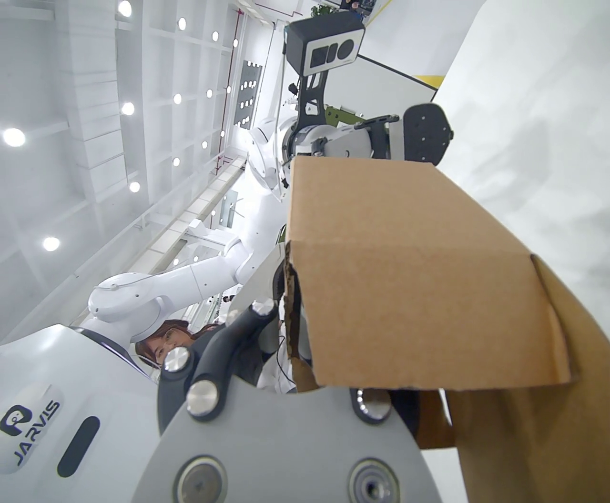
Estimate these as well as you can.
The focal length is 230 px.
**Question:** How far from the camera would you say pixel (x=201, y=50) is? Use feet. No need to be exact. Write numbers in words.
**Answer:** Fifteen feet.

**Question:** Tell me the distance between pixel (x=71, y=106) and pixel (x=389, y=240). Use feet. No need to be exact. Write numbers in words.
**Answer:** Seventeen feet.

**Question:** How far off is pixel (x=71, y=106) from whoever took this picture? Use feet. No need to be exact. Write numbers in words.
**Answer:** Ten feet.

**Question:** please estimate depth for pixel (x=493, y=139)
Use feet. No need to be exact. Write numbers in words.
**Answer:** One foot.

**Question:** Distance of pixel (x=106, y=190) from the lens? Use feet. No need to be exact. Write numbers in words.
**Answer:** Thirteen feet.

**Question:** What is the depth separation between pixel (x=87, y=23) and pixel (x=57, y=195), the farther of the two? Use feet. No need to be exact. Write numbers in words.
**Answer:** Two feet.

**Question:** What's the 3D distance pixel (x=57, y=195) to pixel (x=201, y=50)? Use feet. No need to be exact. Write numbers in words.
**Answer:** Thirteen feet.

